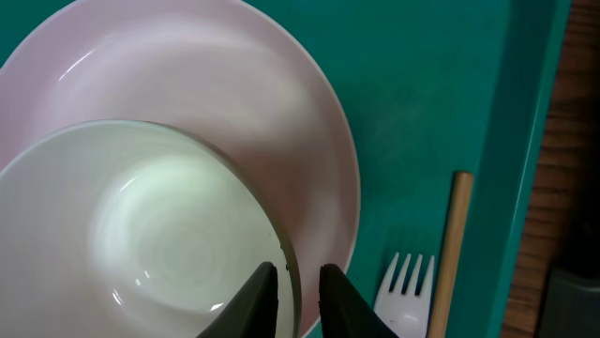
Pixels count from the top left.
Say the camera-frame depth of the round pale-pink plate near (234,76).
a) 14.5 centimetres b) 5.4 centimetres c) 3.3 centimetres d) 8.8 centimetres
a
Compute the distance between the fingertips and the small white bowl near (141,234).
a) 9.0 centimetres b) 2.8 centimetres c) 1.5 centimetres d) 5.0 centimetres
a
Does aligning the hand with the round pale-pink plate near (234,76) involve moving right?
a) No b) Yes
a
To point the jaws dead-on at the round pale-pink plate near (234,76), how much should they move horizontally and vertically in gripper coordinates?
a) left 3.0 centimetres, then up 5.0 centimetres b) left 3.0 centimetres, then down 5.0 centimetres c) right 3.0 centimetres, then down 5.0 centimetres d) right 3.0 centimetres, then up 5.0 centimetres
a
